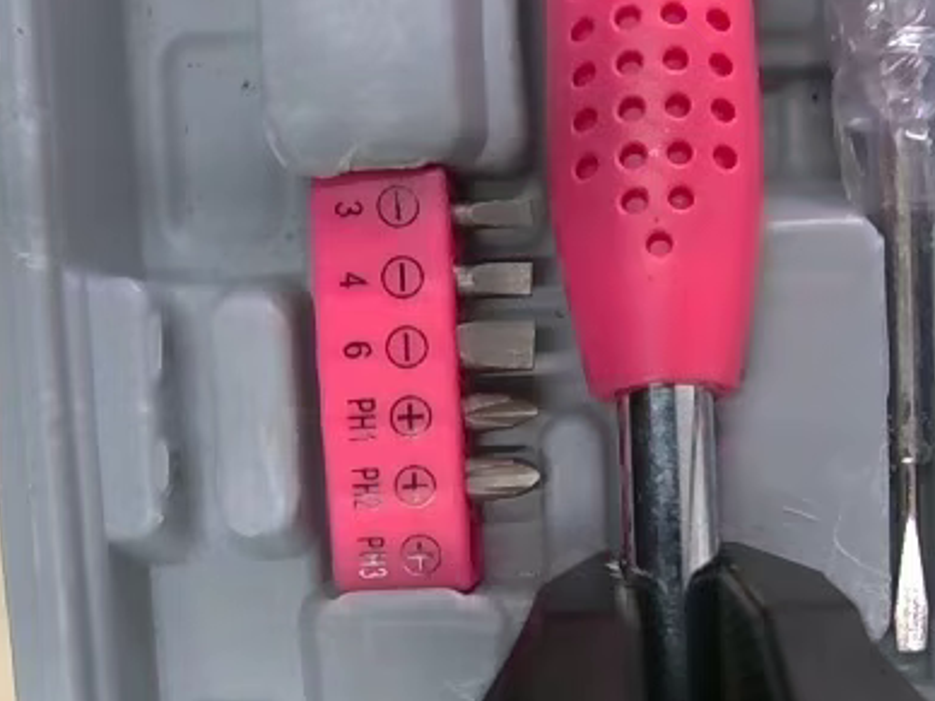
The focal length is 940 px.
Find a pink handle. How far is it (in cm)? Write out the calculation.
Position in the image: (654, 61)
Edge pixels: (549, 152), (756, 147)
Span in pixels = √((756 − 549)² + (152 − 147)²) = 207 px
True span ≈ 2.1 cm
Distance = focal length × true span ÷ span in pixels = 940 × 2.1 ÷ 207 = 9.5 cm
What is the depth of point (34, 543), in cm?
10.2
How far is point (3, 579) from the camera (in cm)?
11.5
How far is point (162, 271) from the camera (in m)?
0.111
